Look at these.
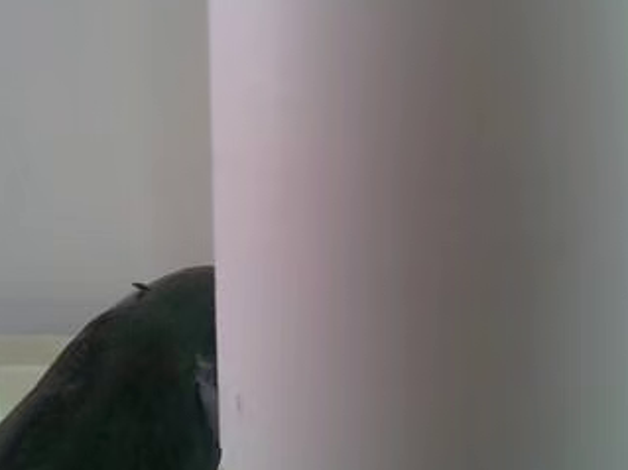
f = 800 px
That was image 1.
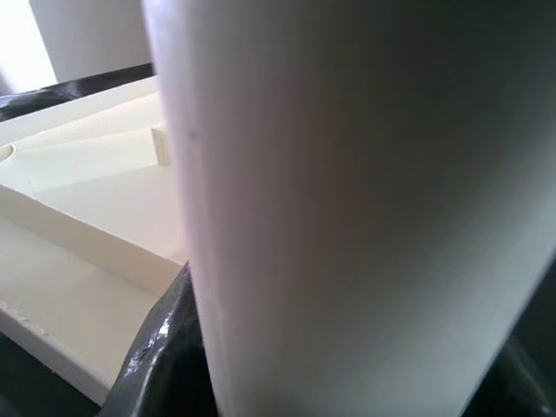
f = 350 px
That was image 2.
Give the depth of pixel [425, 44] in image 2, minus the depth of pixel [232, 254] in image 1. -1.1 inches
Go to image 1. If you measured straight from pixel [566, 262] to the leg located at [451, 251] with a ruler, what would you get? 0.4 inches
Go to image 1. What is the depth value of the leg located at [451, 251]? 2.3 inches
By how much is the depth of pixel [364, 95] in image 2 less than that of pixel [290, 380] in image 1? 0.8 inches
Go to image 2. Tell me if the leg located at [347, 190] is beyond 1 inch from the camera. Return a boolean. true
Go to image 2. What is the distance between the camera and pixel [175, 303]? 2.6 inches
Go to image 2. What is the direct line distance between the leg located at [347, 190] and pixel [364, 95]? 0.5 inches
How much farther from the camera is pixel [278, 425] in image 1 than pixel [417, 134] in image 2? 0.8 inches
